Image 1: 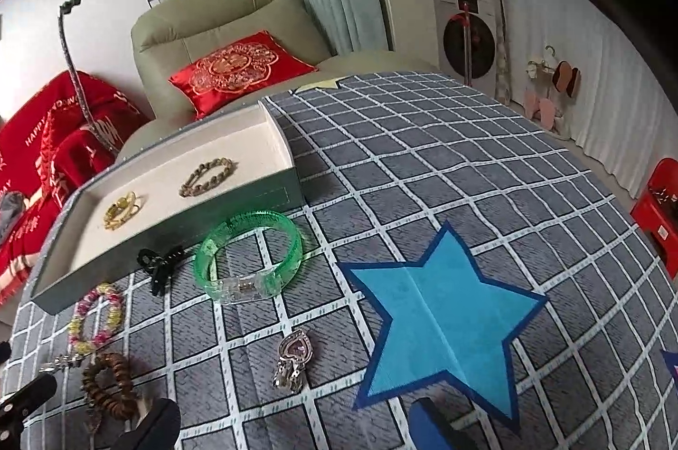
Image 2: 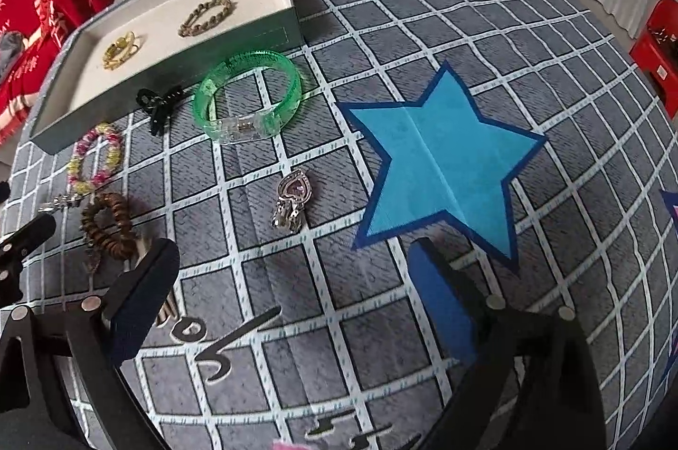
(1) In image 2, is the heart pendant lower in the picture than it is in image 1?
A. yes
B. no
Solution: B. no
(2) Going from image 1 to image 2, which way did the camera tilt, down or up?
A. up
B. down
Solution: B. down
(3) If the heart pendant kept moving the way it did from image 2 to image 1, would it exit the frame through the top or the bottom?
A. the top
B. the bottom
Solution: B. the bottom
